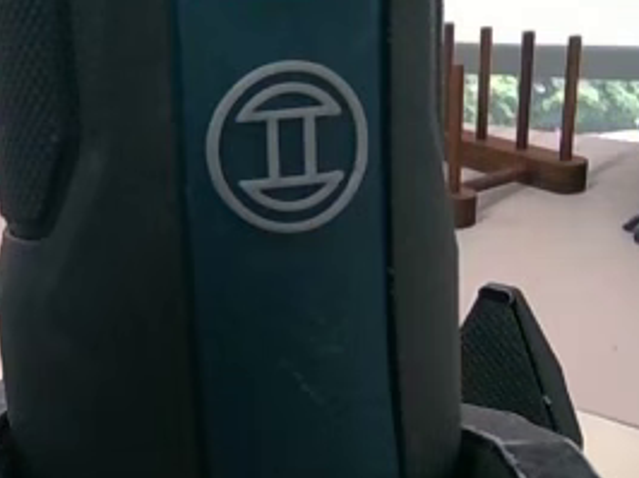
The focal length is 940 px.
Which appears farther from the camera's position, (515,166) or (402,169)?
(515,166)

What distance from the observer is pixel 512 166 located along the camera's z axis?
2.050ft

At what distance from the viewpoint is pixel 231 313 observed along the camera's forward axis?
65 mm

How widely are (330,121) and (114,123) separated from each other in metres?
0.01

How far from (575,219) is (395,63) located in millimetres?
525

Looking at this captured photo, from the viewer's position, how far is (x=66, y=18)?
6.3cm

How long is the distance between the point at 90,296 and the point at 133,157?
1.1 centimetres

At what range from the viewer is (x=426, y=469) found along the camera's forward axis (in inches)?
2.94

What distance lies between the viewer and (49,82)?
0.06 metres

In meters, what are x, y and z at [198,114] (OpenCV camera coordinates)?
(-0.008, -0.009, 0.063)

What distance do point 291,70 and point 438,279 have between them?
20 millimetres

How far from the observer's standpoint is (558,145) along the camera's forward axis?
0.67m

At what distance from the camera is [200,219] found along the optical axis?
6.4cm

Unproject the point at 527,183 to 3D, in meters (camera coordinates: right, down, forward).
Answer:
(0.132, -0.035, 0.625)

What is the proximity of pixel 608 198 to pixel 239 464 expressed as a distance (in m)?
0.57

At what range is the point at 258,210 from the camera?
65 millimetres

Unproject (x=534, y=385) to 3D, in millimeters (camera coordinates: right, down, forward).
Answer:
(31, 21, 140)

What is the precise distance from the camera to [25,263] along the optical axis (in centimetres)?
6.8
